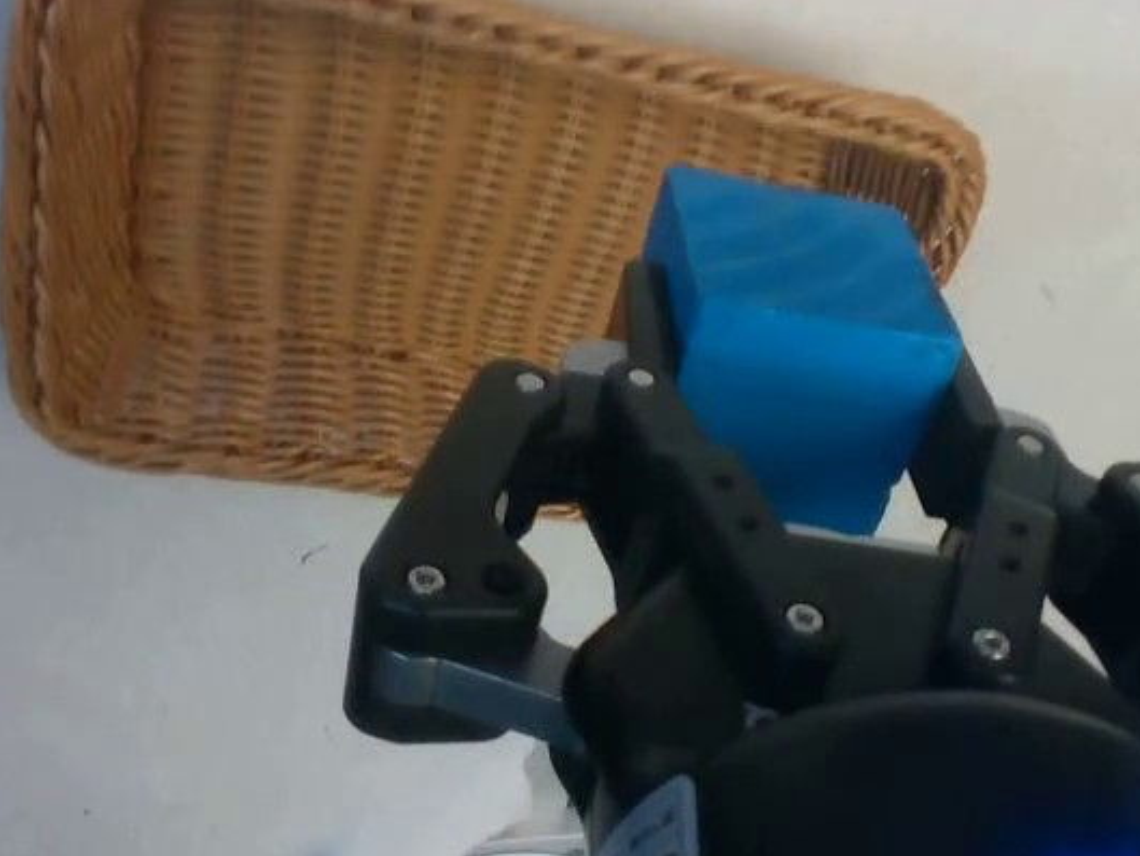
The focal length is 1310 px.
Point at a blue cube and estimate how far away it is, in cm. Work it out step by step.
Pixel: (804, 343)
Edge pixels: (676, 334), (947, 384)
Size in the image = √((947 − 676)² + (384 − 334)²) = 276 px
Real size ≈ 4.3 cm
Distance = focal length × real size ÷ size in the image = 1310 × 4.3 ÷ 276 = 20.4 cm
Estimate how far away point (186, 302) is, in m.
0.47
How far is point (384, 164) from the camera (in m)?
0.44
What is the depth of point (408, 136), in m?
0.44
